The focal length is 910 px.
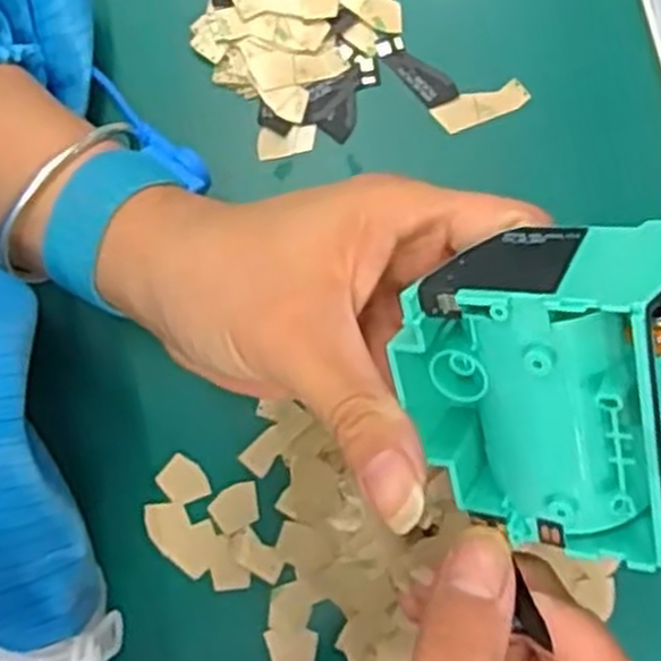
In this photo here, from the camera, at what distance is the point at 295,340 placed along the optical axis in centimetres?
23.0

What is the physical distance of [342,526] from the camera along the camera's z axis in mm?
321

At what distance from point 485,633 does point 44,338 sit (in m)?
0.214

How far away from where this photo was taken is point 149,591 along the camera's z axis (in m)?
0.345

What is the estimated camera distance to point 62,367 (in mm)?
366

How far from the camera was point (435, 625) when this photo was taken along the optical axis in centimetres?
22.8

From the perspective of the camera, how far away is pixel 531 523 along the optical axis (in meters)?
0.231

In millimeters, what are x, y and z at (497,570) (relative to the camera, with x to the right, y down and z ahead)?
(42, 57, 231)

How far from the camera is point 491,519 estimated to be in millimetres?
237

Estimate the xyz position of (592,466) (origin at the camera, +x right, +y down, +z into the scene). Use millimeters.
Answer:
(62, 31, 216)

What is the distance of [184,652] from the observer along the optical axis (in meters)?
0.339

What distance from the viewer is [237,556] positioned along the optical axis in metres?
0.332

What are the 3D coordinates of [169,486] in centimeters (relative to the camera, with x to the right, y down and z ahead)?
(-5.5, 5.2, 33.7)
